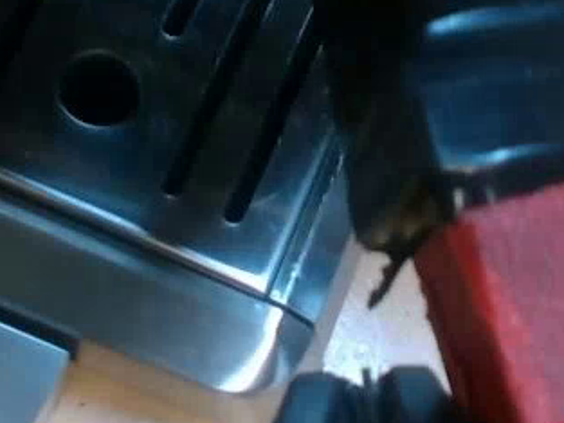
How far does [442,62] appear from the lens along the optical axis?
122 millimetres

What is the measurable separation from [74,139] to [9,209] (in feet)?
0.069

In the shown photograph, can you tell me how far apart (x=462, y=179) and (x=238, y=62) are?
0.503 ft

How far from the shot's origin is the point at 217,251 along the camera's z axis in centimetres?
24.9

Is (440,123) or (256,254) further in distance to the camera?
(256,254)

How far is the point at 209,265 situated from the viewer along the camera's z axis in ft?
0.812

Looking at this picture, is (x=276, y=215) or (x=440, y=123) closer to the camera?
(x=440, y=123)

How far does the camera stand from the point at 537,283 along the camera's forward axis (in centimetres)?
11.1

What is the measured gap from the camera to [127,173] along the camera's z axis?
0.249 metres

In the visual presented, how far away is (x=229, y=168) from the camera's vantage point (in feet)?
0.836

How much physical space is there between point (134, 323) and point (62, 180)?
36mm

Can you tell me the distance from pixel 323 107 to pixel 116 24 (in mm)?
53

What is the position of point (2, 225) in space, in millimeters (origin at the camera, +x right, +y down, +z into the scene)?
(-61, 3, 244)

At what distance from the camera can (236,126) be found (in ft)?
0.847

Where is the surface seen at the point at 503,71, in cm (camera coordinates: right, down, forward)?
(2.5, -1.6, 12.3)

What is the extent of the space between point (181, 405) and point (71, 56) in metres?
0.094

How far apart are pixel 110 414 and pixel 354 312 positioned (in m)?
0.073

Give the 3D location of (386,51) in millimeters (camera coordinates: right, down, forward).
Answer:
(12, -19, 127)

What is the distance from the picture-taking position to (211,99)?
0.259 metres

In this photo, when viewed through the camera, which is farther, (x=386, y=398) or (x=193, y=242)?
(x=193, y=242)

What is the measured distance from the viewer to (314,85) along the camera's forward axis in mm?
265
